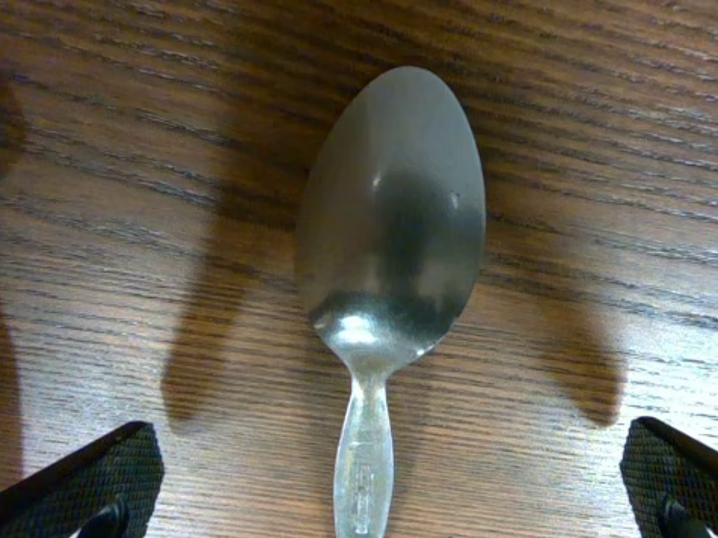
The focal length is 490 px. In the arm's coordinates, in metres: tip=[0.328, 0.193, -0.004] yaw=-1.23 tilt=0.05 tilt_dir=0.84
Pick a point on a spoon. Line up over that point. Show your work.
Spoon: at (391, 211)
Spot straight below the gripper: (391, 445)
Offset right in the image ≈ 0.001 m
Offset up in the image ≈ 0.050 m
Image right, in the arm's axes = (cos(yaw), sin(yaw)) = (cos(-1.23), sin(-1.23)) = (0.334, -0.942)
Image up, in the arm's axes = (-sin(yaw), cos(yaw)) = (0.942, 0.334)
Move = offset right × image right + offset up × image up = 0.001 × (0.334, -0.942) + 0.050 × (0.942, 0.334) = (0.047, 0.016) m
Goal = tip + move = (0.328, 0.193) + (0.047, 0.016) = (0.375, 0.209) m
Length of the move = √(0.047² + 0.016²) = 0.050 m
Already lined up (within 0.02 m)? 0.050 ≥ 0.02, so no
